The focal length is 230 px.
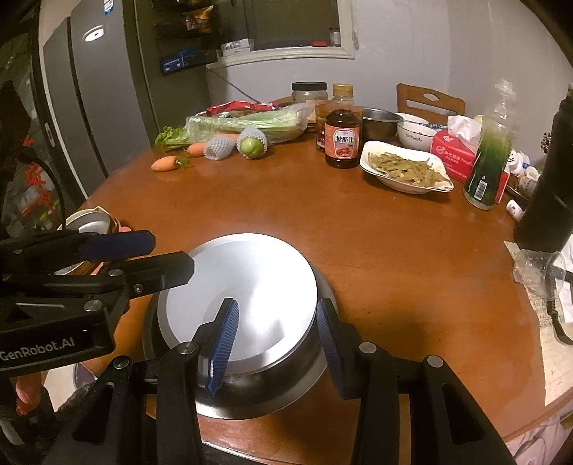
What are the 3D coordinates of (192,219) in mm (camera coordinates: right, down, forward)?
(-135, -20, 311)

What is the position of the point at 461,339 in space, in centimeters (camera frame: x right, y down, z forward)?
(16.8, 9.8, 15.3)

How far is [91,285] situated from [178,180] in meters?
0.399

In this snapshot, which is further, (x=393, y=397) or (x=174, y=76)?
(x=174, y=76)

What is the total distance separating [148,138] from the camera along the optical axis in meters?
0.856

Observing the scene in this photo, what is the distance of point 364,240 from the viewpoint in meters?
0.260

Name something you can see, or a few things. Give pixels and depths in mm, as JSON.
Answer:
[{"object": "steel bowl", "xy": [254, 273], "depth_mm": 174}]

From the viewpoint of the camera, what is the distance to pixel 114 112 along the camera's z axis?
30.08 inches

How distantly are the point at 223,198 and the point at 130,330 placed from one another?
234 millimetres

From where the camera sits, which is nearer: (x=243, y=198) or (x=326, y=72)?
(x=243, y=198)

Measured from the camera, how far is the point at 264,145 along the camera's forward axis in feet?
1.408

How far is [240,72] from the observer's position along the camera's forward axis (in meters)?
1.183

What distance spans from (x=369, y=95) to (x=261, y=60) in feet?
2.269

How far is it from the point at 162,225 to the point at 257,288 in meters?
0.220

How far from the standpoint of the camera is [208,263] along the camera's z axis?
170 mm

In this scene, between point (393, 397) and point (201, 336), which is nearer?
point (393, 397)

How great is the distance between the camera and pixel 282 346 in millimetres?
112

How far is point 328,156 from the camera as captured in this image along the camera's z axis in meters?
0.397
